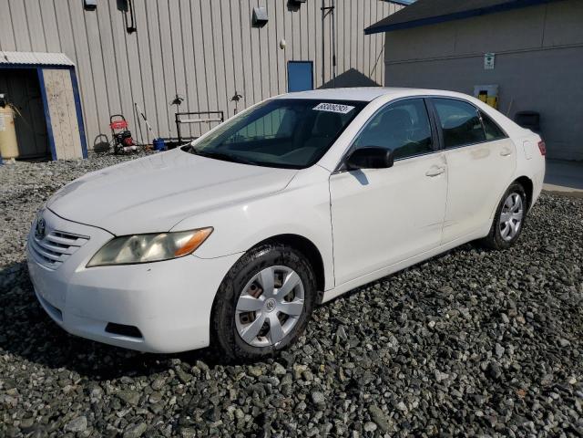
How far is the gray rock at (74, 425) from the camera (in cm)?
236.8
